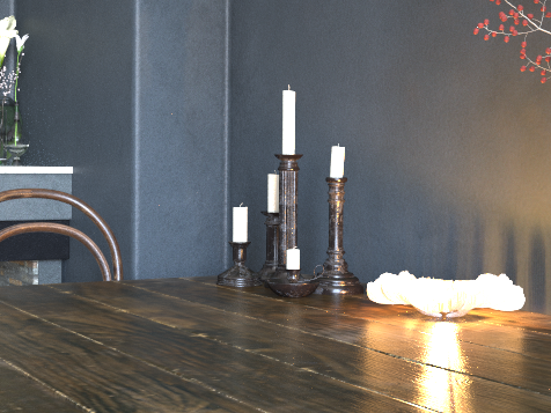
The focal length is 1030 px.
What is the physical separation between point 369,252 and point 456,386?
1.25 meters

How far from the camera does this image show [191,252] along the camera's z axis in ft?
9.70

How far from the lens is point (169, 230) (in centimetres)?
292

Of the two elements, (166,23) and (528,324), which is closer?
(528,324)

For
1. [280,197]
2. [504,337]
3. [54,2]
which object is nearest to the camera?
[504,337]

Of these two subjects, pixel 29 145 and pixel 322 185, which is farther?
pixel 29 145

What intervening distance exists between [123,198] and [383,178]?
2.83 feet

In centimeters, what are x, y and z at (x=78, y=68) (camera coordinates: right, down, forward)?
(-62, -44, 321)

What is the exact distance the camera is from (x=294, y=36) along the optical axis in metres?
2.70

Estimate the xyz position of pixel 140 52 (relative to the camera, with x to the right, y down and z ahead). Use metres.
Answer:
(-0.38, -0.43, 2.85)

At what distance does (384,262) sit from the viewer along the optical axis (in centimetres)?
239

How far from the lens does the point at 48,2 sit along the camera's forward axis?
11.3ft

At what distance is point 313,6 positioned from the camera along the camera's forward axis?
2624mm

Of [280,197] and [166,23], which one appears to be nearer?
[280,197]

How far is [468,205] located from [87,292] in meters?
0.80

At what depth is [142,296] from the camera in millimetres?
1946

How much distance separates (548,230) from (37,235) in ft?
5.85

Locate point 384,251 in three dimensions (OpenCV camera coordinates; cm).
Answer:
(25, 10, 239)

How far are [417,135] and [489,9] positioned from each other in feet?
1.06

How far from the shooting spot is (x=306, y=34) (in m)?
2.65

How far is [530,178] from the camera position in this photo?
2013mm

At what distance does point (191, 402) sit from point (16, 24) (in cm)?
293

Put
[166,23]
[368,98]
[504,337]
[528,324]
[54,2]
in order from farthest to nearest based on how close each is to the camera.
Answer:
[54,2] → [166,23] → [368,98] → [528,324] → [504,337]
